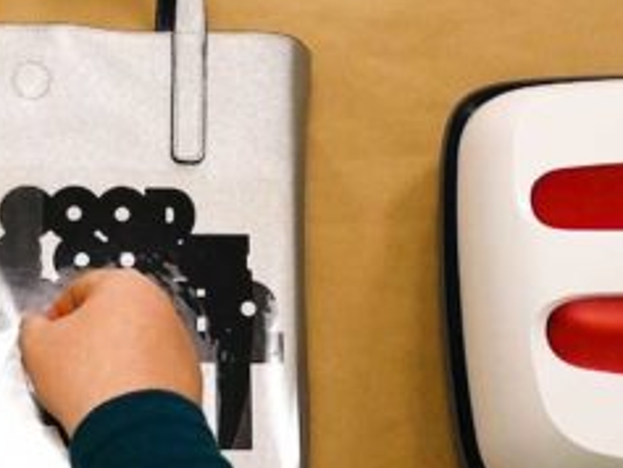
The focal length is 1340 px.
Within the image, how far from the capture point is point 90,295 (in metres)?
0.62

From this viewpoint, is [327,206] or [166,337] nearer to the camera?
[166,337]

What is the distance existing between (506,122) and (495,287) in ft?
0.27

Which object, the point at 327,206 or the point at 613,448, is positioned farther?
the point at 327,206

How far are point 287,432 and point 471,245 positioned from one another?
5.1 inches

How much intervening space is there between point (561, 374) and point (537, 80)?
0.18 metres

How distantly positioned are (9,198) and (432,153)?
0.81ft

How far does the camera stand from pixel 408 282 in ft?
2.43

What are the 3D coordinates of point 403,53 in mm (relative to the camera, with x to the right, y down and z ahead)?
(53, -104, 778)

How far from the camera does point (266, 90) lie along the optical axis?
679 millimetres

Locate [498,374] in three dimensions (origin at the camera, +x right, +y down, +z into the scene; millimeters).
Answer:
(86, 65, 650)

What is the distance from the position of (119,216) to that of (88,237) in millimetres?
19

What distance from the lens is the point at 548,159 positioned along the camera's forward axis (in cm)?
65

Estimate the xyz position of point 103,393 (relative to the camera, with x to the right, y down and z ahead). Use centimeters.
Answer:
(-9, 7, 58)

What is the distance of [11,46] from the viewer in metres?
0.66

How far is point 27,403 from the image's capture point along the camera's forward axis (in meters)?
0.63

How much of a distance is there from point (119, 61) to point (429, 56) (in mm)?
201

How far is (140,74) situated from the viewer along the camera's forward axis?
0.67 meters

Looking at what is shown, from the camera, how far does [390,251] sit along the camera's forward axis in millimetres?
745

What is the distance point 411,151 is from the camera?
2.50 feet
